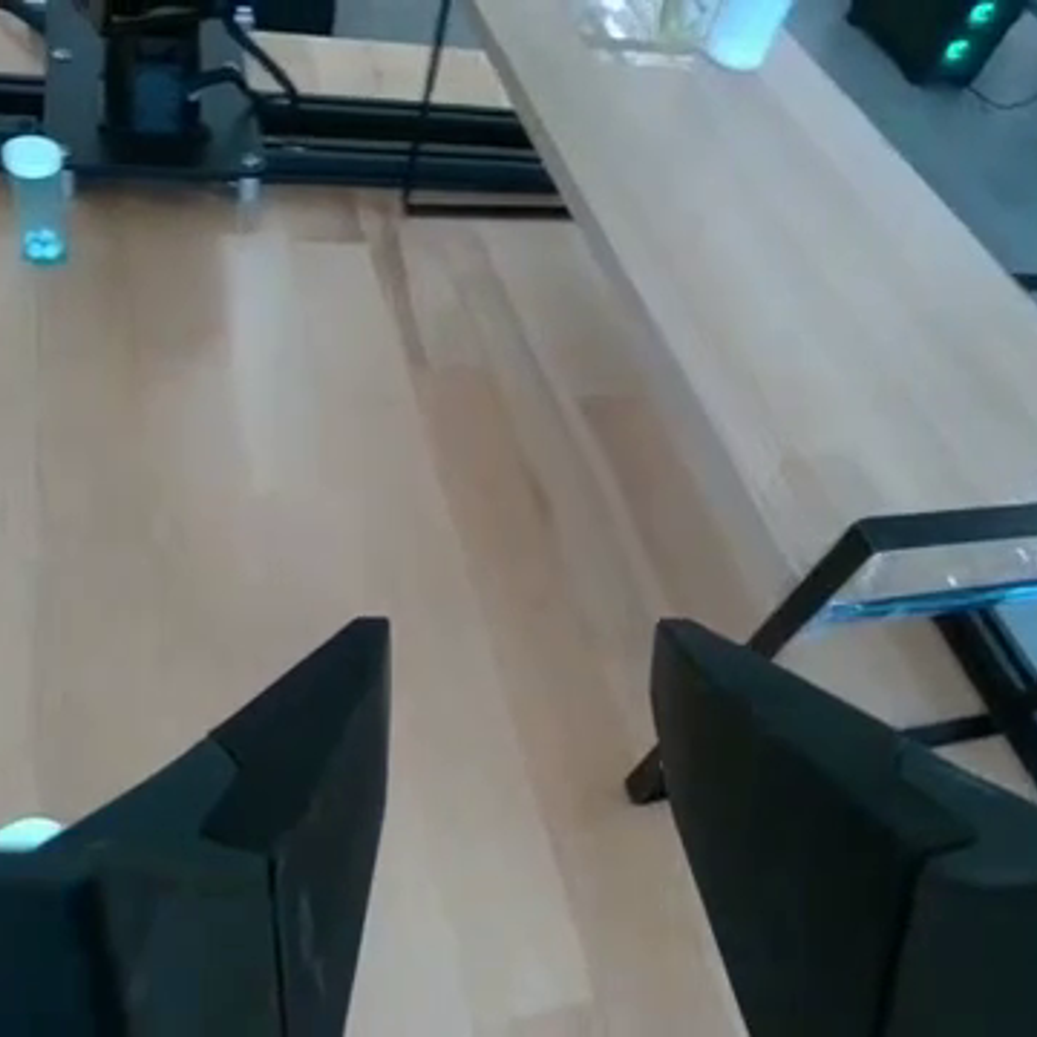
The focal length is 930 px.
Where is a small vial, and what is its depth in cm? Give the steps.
Location: (30, 154)
Edge pixels: (29, 137), (55, 264)
Size in the image = sqrt((55 - 29)**2 + (264 - 137)**2) = 130 px
Actual size ~ 6.7 cm
Distance = focal length * actual size / size in the image = 930 * 6.7 / 130 = 47.9 cm
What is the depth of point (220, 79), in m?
0.548
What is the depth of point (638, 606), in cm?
44.8
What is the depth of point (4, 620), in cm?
37.4
